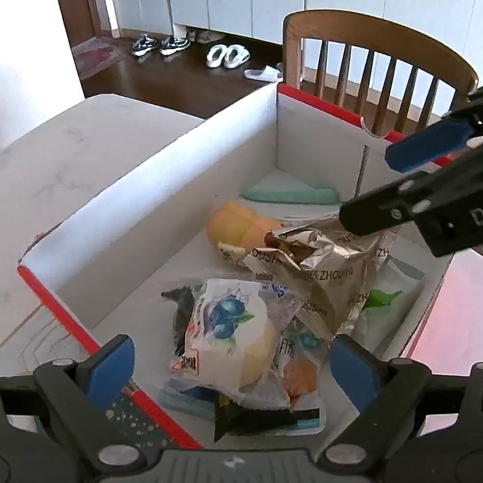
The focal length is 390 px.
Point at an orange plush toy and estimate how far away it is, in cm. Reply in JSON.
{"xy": [237, 230], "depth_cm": 31.4}
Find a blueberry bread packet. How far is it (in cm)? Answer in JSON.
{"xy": [232, 338], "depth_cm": 21.1}
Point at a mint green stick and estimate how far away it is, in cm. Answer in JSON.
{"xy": [289, 194], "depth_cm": 39.8}
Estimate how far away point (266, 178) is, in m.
0.420
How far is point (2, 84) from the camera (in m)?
0.978
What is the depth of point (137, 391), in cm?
17.7
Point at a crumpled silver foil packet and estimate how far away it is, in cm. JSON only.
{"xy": [330, 266], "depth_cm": 25.5}
